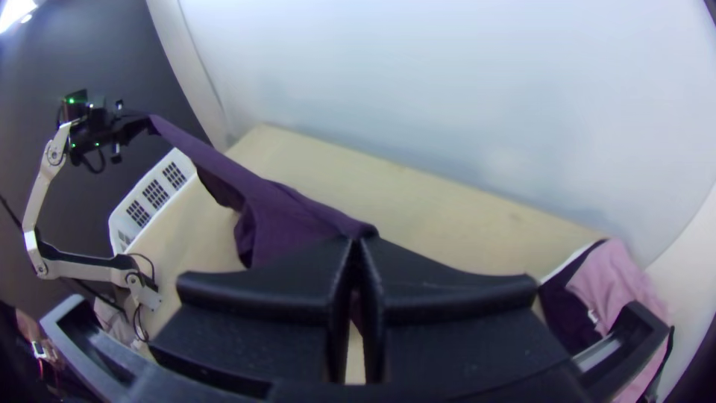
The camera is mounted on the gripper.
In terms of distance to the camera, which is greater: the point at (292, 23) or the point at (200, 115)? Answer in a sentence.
The point at (200, 115) is more distant.
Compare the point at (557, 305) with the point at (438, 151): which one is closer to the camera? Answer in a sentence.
The point at (557, 305) is the nearer one.
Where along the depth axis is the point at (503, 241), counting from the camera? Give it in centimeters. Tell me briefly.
Around 43.1 cm.
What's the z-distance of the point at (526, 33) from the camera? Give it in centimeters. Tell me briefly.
Maybe 31.6 cm.
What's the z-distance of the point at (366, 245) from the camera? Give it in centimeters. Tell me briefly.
About 8.1 cm.
